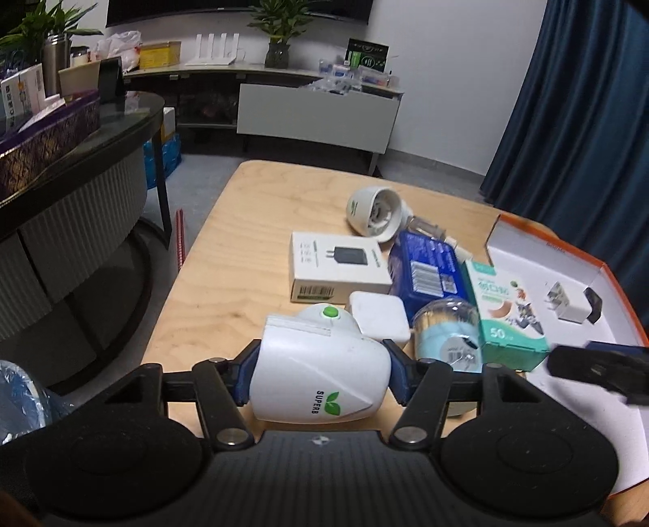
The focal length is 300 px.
depth excess of the spot at pixel (269, 219) over the spot at pixel (372, 496): 10.0 in
depth excess of the spot at pixel (98, 360) over the spot at pixel (229, 420): 15.5 in
depth excess of the spot at pixel (86, 171) over the spot at pixel (417, 313): 2.0 in
viewer distance to the spot at pixel (375, 98): 36.8 in
line length the spot at pixel (229, 420) to the spot at pixel (375, 98): 44.0 in
